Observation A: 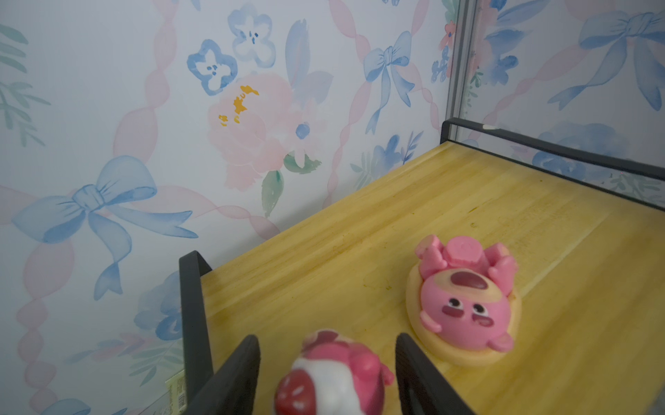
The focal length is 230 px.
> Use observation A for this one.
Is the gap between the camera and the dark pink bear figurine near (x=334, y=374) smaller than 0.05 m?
No
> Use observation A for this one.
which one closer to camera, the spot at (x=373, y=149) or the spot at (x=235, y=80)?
The spot at (x=235, y=80)
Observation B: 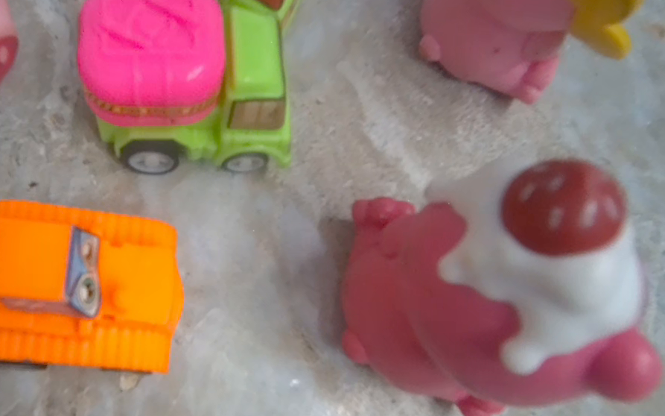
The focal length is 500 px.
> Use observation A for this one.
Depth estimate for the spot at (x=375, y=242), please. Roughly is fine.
0.18 m
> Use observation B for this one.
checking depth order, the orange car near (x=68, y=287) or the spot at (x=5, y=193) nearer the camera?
The orange car near (x=68, y=287)
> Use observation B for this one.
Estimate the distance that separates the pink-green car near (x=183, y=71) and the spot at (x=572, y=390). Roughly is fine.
0.08 m
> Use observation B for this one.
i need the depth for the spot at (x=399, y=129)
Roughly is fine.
0.15 m
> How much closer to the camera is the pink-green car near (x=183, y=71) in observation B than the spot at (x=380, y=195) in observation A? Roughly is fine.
0.13 m
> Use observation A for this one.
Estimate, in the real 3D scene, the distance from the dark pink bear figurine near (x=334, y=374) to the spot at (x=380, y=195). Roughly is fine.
0.17 m
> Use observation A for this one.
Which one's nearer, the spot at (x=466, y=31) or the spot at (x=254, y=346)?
The spot at (x=254, y=346)
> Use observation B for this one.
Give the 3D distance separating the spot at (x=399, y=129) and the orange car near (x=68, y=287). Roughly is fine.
0.10 m
